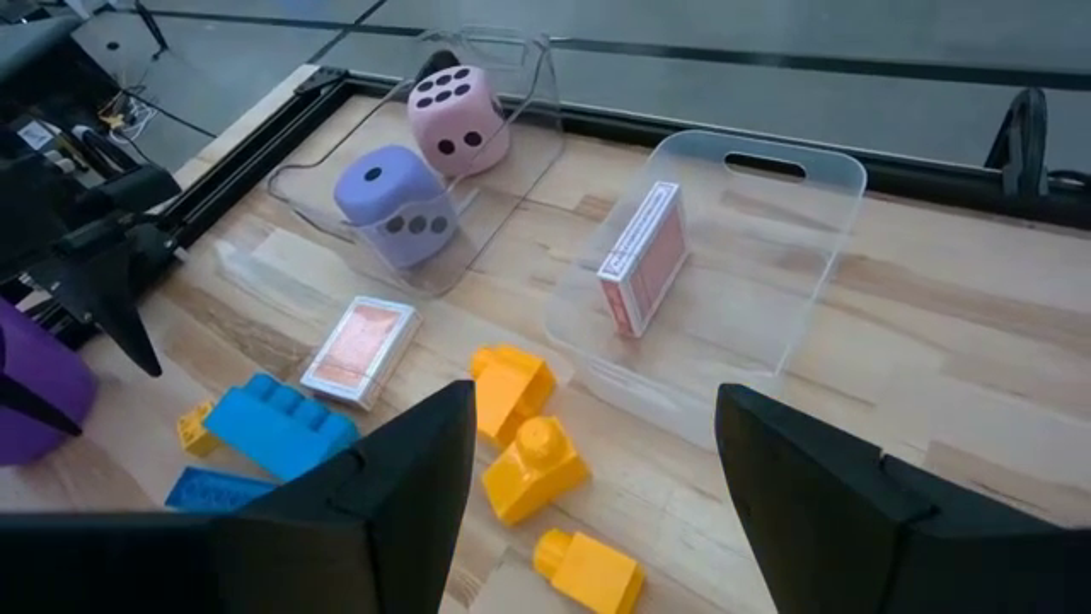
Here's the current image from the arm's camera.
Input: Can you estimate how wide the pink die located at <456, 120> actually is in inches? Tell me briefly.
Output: The pink die located at <456, 120>: about 3.3 inches.
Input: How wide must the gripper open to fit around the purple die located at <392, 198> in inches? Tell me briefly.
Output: Maybe 4.2 inches.
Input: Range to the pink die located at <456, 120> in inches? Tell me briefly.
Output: Around 20.6 inches.
